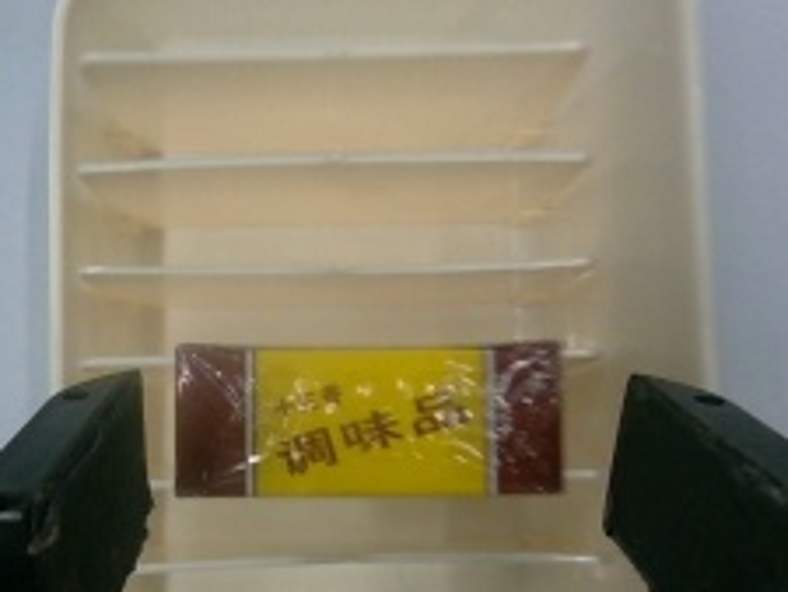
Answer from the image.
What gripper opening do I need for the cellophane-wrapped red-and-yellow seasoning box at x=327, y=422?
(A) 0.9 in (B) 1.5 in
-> A
